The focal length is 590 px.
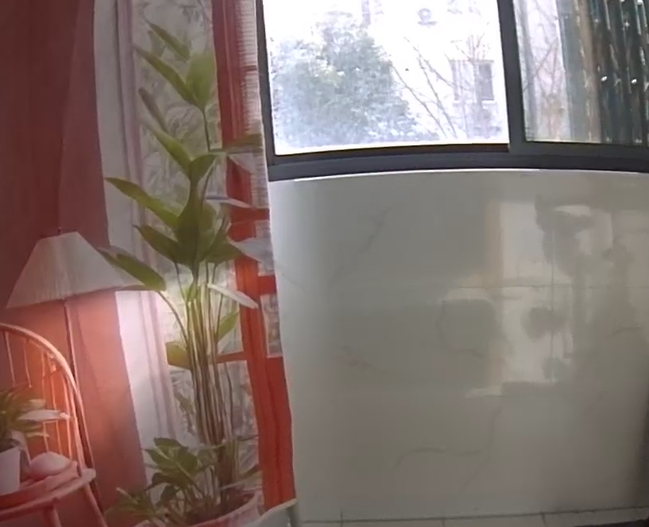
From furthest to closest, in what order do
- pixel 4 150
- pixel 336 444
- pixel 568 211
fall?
pixel 336 444 → pixel 568 211 → pixel 4 150

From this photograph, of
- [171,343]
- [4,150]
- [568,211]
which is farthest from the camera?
[568,211]

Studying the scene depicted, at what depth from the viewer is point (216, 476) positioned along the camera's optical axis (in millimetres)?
1263

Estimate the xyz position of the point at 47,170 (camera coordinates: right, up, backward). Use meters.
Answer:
(-0.516, 0.198, -1.030)

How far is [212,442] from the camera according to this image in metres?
1.266

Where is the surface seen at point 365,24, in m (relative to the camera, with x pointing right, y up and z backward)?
(0.108, 0.695, -1.606)

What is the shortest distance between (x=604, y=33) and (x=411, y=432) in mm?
1343

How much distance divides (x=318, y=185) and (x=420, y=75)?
44.6 cm

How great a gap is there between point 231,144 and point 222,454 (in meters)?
0.691

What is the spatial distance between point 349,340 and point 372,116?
636mm

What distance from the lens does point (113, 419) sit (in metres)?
1.124

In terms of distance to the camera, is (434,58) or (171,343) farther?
(434,58)

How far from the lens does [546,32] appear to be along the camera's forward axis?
1.583m

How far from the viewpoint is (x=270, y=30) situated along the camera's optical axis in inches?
64.37

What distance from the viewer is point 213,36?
1.246m

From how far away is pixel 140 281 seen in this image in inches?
45.75

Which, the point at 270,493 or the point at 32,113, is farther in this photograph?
the point at 270,493

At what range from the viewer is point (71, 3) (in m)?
1.032

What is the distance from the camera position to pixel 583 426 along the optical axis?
151.0 centimetres

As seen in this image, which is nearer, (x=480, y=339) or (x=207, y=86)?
(x=207, y=86)

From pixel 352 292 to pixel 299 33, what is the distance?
2.513 ft

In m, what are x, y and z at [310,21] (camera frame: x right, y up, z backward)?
(-0.042, 0.707, -1.620)

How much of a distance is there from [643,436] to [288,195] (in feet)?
3.941
